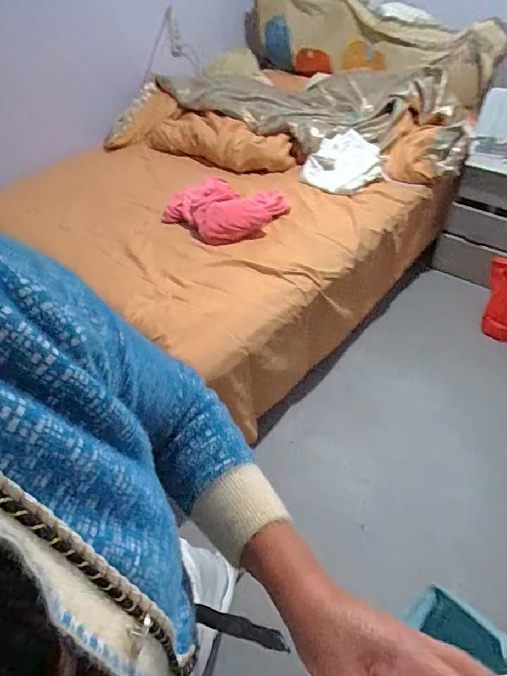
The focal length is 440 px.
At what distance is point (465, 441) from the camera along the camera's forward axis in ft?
5.588

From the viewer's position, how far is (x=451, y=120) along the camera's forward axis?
1664 mm

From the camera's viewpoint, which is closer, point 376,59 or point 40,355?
point 40,355

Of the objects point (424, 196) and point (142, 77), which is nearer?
point (424, 196)

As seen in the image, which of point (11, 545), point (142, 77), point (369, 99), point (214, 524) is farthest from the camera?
point (142, 77)

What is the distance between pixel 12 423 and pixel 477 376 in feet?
6.444

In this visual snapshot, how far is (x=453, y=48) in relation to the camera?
1.617m

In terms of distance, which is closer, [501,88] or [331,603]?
[331,603]

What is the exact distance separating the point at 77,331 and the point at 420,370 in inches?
73.91

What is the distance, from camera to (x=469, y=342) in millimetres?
1938

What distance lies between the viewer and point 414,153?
1.662 m

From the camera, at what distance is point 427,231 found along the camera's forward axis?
1.871 meters

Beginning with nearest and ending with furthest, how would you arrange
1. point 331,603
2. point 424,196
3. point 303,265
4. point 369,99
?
point 331,603 < point 303,265 < point 424,196 < point 369,99

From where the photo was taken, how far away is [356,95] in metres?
1.864

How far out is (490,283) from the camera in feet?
6.171

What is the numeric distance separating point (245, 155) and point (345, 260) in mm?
699

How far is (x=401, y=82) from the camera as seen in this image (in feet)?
5.351

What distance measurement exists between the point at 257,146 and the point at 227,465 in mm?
1640

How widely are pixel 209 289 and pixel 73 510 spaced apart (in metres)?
1.160

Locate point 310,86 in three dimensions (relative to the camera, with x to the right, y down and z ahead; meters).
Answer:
(0.256, -1.132, 1.978)

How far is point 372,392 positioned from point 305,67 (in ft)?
5.549

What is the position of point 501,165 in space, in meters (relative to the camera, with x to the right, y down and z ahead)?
(0.941, -0.655, 1.665)

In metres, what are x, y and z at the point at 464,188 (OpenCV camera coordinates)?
(0.836, -0.592, 1.737)
